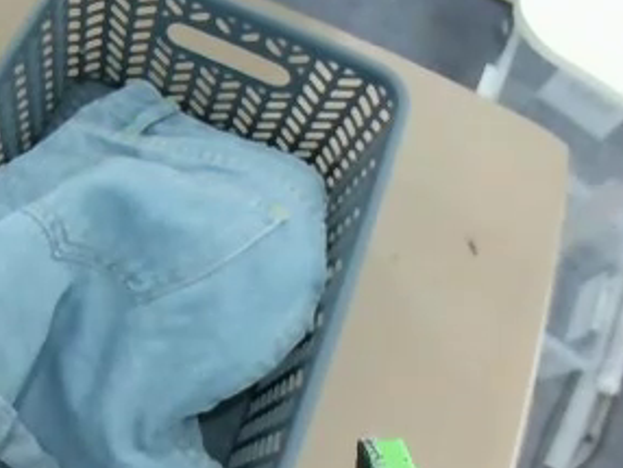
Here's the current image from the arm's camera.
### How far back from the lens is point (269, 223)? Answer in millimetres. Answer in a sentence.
From where the picture was taken, point (269, 223) is about 414 millimetres away.

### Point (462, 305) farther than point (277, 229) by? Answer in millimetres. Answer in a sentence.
How much farther point (462, 305) is than point (277, 229) from the camera: 152 millimetres.

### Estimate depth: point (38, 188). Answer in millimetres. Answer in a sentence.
Along the camera's viewing axis, point (38, 188) is 422 millimetres out.

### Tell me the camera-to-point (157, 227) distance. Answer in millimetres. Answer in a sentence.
Point (157, 227) is at a depth of 377 millimetres.

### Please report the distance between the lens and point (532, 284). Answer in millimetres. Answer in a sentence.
In this image, the depth of point (532, 284) is roughly 595 millimetres.

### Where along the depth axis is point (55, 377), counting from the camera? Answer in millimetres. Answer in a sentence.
From the viewpoint of this photo, point (55, 377) is 384 millimetres away.

